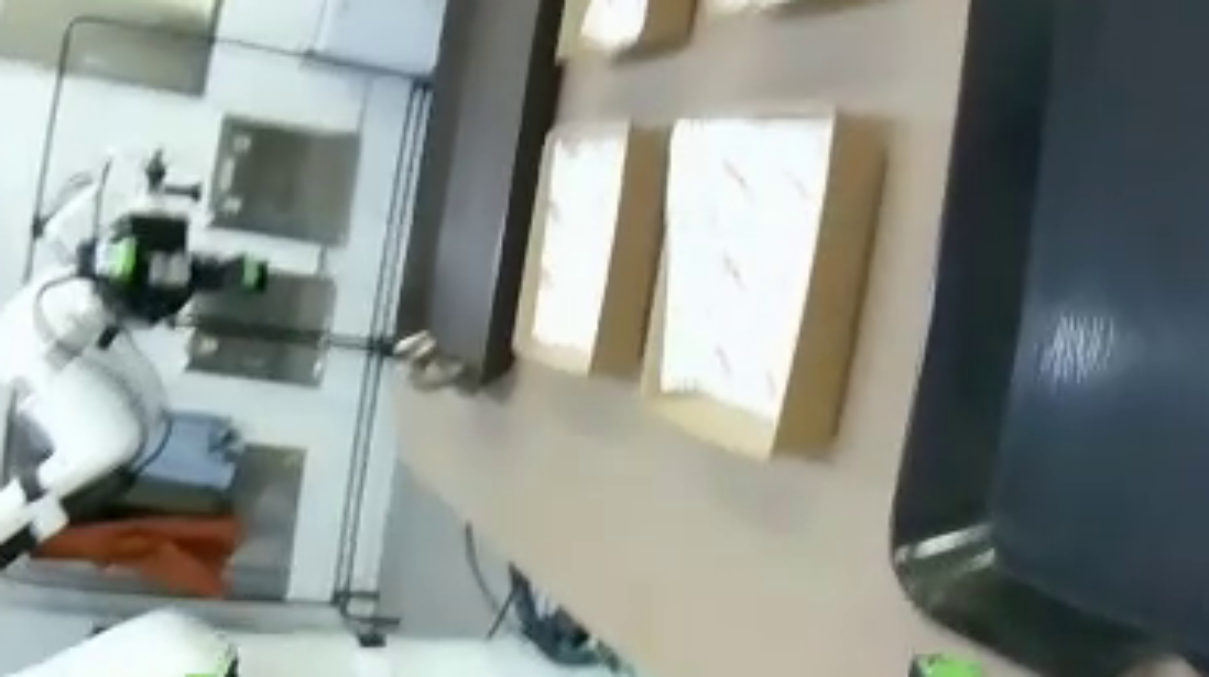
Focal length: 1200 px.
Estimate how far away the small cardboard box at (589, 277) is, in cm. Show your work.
True size ≈ 14.4 cm
Edges: (575, 370), (614, 122)
Apparent size = √((614 − 575)² + (370 − 122)²) = 251 px
Depth = focal length × true size ÷ apparent size = 1200 × 14.4 ÷ 251 = 68.8 cm
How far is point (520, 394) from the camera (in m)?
0.82
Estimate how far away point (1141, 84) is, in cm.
33.0
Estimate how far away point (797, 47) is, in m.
0.53
